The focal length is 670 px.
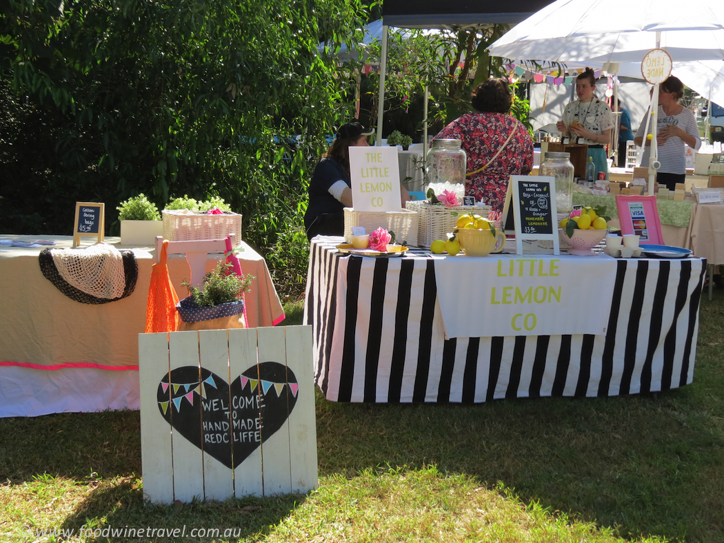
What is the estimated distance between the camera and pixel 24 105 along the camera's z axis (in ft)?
17.3

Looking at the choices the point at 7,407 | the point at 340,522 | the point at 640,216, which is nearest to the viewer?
the point at 340,522

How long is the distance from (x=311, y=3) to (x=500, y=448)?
3.54 metres

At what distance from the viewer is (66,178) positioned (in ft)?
16.4

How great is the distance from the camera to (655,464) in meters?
2.72

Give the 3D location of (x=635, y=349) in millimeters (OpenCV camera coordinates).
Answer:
(1358, 385, 3316)

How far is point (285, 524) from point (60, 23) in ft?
11.9

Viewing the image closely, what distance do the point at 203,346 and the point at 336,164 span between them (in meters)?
2.18

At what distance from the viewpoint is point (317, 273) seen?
3465mm

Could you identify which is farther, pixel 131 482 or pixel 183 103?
pixel 183 103

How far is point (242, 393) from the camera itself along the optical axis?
91.7 inches

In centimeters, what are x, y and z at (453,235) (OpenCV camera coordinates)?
(43, -17, 318)

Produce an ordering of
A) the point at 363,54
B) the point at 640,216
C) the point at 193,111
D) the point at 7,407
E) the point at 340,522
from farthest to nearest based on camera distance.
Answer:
the point at 363,54 > the point at 193,111 > the point at 640,216 > the point at 7,407 > the point at 340,522

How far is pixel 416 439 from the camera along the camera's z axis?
2.91 m

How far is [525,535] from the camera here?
2.23m

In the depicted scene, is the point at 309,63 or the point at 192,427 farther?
the point at 309,63

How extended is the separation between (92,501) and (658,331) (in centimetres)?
266

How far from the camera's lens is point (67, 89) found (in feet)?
14.8

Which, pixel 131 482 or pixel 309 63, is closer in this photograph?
pixel 131 482

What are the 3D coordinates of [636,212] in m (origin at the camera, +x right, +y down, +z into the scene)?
(1.56, -0.34, 3.80)

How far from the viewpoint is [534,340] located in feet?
10.5

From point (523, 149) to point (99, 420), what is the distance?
2.74 meters

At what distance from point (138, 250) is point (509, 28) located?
4.68 metres
